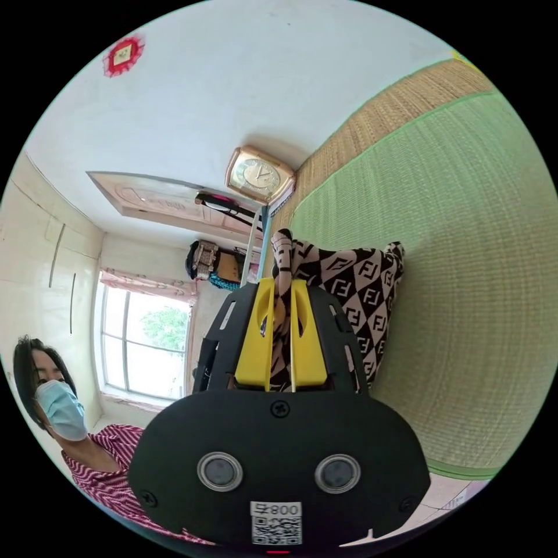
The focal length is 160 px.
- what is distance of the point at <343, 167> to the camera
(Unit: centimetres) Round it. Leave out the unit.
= 49
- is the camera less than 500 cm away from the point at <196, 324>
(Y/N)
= Y.
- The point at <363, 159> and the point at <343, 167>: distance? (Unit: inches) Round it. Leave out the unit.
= 4
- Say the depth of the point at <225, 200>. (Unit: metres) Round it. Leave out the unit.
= 1.21
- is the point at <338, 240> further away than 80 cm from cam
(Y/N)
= N.
